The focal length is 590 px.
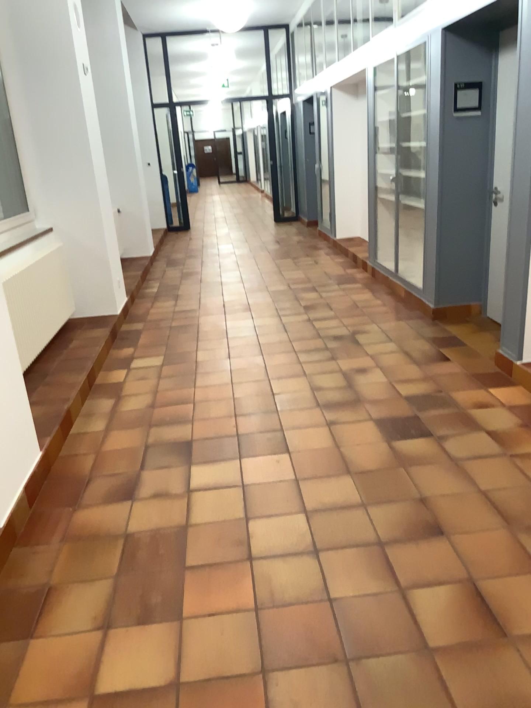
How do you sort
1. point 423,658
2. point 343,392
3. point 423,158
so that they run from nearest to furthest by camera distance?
1. point 423,658
2. point 343,392
3. point 423,158

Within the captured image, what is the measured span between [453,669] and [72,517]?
1.64m

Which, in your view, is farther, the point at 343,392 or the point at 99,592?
the point at 343,392

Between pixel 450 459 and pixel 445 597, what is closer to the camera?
pixel 445 597

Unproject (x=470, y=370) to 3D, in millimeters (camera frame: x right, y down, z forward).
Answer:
(1324, 157, 3795)

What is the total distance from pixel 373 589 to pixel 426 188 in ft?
11.8

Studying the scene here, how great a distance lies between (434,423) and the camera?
124 inches

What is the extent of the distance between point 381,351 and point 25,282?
98.1 inches

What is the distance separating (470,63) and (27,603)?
4407 mm

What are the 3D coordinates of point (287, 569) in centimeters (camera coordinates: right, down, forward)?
(8, 81, 214)

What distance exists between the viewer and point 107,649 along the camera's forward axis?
1855 mm

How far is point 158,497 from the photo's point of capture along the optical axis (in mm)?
2652

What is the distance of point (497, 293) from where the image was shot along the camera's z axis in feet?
14.8

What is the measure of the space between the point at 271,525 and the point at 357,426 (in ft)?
3.15

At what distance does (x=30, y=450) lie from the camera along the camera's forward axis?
2688 millimetres

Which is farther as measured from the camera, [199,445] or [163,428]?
[163,428]

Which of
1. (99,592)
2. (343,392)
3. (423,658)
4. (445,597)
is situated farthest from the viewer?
(343,392)

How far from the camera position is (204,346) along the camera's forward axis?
466cm

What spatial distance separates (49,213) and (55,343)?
3.70ft

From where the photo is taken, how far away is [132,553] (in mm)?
2293

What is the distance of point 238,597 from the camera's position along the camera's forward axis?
6.67 feet

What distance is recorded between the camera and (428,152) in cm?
464

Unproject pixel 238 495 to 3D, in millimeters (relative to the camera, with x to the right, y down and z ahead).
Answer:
(-118, 663, 2627)
